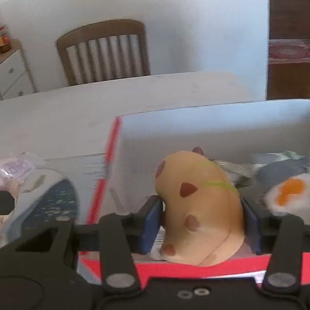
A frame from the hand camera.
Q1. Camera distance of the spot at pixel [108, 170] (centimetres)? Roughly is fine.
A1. Roughly 30 cm.

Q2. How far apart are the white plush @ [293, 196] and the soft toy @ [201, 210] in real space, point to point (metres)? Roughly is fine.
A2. Roughly 0.18 m in a straight line.

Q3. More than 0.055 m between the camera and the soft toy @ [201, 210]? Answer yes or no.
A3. Yes

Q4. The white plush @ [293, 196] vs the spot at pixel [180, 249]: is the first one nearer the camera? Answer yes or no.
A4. No

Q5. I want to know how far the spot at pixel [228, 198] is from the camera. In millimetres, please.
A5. It's 122 mm away.

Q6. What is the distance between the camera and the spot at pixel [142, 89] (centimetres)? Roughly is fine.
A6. It's 64 cm away.

